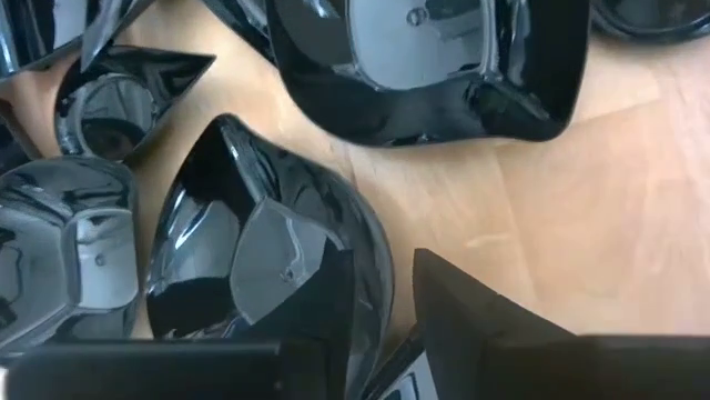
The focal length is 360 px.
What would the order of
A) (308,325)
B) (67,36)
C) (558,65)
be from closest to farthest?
(308,325) → (558,65) → (67,36)

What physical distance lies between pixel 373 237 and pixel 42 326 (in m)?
0.144

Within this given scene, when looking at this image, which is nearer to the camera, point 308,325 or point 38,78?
point 308,325

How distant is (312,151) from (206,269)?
53mm

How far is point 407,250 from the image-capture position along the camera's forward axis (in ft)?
0.400

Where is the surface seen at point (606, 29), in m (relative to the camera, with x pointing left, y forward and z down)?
(-0.071, 0.100, -0.048)

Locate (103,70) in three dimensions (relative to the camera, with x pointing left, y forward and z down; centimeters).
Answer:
(10.1, 14.5, -5.4)

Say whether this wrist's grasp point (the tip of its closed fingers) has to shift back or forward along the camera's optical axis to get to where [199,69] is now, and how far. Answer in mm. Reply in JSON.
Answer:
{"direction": "forward", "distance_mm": 30}

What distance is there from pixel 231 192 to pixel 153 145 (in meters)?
0.062

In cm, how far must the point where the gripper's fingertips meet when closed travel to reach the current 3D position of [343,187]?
2.7

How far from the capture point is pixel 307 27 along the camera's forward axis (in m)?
0.116

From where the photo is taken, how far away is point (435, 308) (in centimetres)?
8.5

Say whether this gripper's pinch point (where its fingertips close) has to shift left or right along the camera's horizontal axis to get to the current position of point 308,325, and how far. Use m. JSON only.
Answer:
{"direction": "left", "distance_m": 0.018}

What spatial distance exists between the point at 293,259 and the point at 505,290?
0.067 meters

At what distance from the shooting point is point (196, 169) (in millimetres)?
119

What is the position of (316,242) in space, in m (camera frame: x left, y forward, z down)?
(0.011, 0.109, 0.012)

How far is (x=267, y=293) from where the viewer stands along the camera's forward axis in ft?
0.368

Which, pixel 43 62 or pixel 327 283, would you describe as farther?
pixel 43 62

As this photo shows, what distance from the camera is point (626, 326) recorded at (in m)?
0.104

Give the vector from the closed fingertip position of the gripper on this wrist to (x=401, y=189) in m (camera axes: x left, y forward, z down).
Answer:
(-0.006, 0.013, -0.023)

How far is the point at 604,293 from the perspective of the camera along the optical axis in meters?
0.105

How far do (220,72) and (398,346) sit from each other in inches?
4.80

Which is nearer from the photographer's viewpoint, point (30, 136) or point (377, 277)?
point (377, 277)

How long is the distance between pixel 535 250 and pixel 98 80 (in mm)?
176

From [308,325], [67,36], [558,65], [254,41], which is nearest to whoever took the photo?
[308,325]

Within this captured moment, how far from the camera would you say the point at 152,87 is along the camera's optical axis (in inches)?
5.63

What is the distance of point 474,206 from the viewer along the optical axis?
0.379 ft
